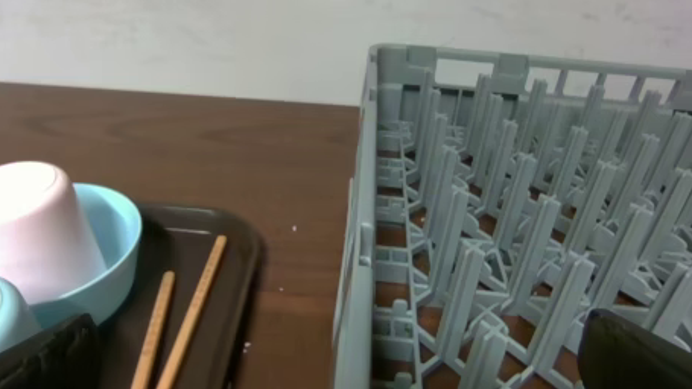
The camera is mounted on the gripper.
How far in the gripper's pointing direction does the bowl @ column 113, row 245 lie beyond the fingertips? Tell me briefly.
I'd say 0.210 m.
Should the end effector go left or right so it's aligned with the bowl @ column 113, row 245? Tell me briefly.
Left, no doubt.
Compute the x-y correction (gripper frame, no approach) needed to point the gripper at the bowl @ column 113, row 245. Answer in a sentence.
The gripper should go 0.147 m to the left and 0.111 m down.
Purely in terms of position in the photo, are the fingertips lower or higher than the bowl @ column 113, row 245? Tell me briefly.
The fingertips are lower in the photo.
